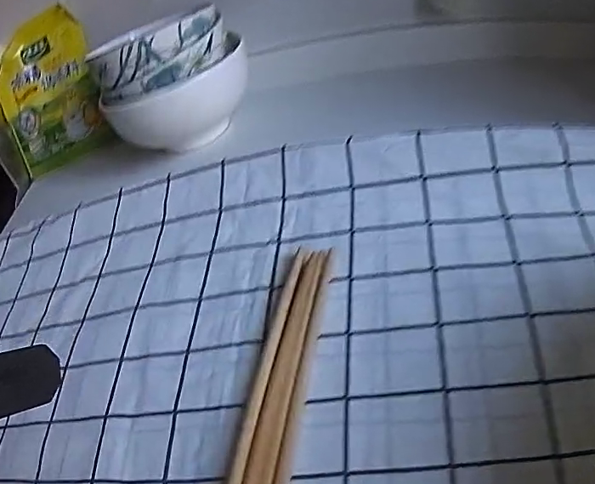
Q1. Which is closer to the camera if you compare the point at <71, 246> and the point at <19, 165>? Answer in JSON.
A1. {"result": "point at <71, 246>"}

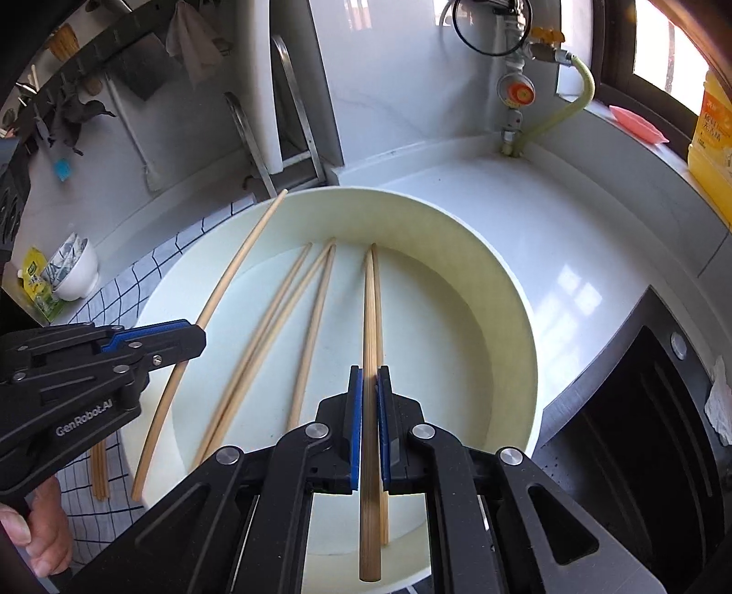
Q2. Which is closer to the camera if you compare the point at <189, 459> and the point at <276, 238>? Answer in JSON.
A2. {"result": "point at <189, 459>"}

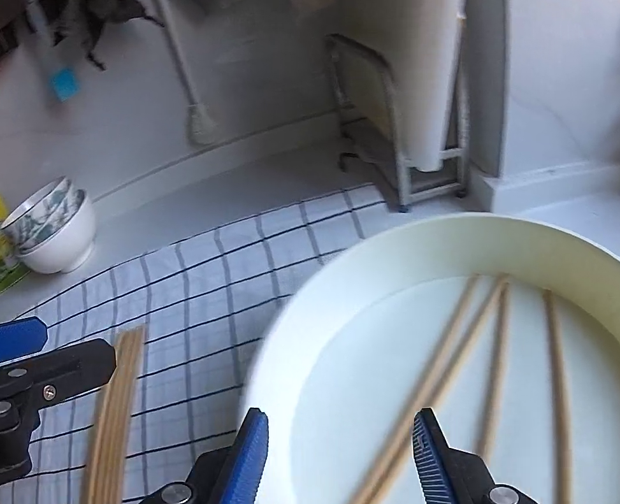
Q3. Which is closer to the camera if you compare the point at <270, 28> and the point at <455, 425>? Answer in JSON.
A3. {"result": "point at <455, 425>"}

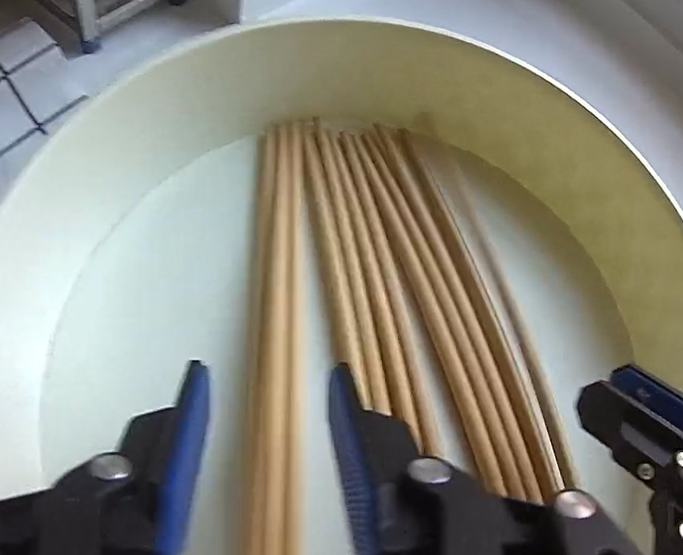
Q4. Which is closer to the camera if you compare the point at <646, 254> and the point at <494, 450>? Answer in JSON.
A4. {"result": "point at <494, 450>"}

